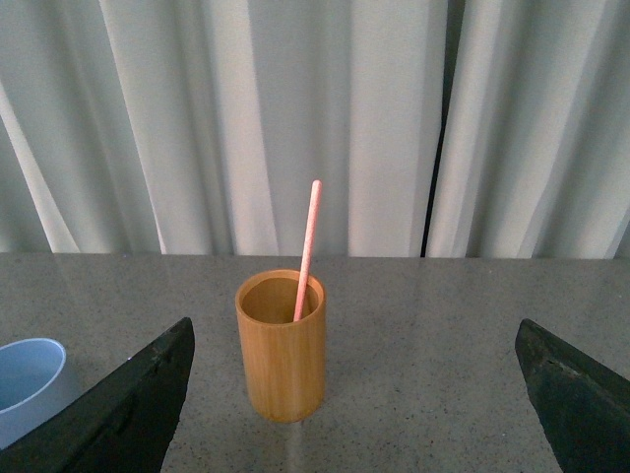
[request] In a top-to-bottom list of what's in the photo, would the pinkish chopstick located at column 316, row 191 be placed after the blue cup located at column 23, row 379?
[reply] no
[request] If fog creeps into the image from the top edge, which of the pinkish chopstick located at column 316, row 191 or the blue cup located at column 23, row 379 is swallowed first?
[reply] the pinkish chopstick
[request] To bring the pinkish chopstick located at column 316, row 191 into the middle of the view after focusing on the blue cup located at column 23, row 379, should I tell the operator to pan left or right?
[reply] right
[request] Sweeping across the image from its right edge, which of the blue cup located at column 23, row 379 or the pinkish chopstick located at column 316, row 191 would the gripper draw level with first?
[reply] the pinkish chopstick
